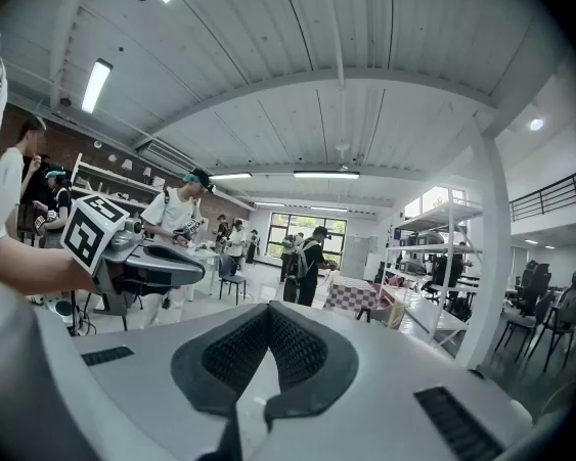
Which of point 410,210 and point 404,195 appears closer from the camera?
point 404,195

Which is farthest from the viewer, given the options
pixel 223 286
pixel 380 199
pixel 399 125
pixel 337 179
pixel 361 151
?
pixel 380 199

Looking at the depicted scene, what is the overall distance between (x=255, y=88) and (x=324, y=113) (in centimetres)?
92.3

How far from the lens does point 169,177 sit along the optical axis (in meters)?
3.23

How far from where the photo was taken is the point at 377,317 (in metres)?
1.53

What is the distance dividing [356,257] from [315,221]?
2123mm

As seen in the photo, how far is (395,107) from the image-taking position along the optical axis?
4.247 feet

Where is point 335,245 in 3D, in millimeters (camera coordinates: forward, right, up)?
(5453, 1684, -551)

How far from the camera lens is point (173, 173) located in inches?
129.46

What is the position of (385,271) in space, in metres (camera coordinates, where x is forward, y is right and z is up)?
(2.881, 1.987, -0.837)

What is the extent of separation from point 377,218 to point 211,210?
582.2 centimetres

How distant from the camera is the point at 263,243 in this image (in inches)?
212.14

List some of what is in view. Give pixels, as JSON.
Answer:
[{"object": "white ceiling", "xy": [355, 29]}]

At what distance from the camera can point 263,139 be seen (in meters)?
2.39

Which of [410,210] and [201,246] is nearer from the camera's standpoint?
[201,246]

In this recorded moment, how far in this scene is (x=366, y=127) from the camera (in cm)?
173.9

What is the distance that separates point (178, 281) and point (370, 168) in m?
3.30

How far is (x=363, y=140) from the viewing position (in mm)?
2025
